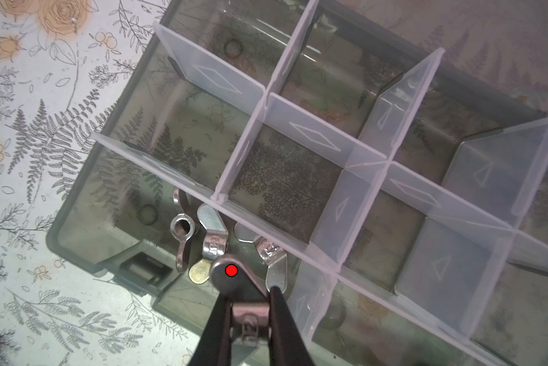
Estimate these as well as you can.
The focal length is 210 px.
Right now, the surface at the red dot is 17 mm from the gripper tips.
